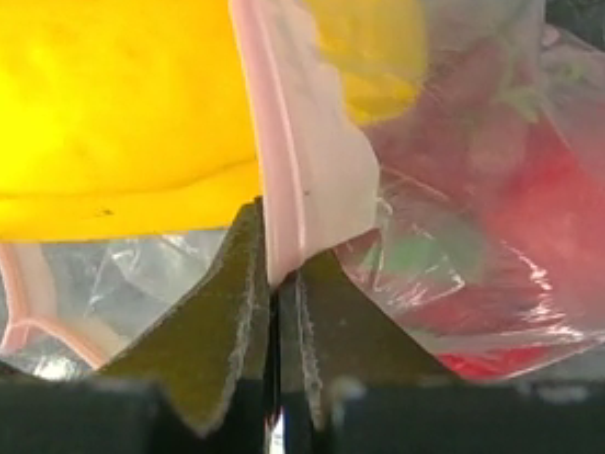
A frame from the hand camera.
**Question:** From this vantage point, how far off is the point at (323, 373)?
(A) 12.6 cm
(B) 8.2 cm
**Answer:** B

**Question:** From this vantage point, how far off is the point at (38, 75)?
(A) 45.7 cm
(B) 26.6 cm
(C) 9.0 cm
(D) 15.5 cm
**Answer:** D

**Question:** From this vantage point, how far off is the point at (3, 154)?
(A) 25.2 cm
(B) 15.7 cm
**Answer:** B

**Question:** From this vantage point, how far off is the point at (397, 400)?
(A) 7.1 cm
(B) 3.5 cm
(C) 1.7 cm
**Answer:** B

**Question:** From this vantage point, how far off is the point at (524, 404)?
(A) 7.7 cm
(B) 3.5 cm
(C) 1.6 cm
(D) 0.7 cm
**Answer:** B

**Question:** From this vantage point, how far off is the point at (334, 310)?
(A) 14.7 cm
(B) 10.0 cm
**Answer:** B

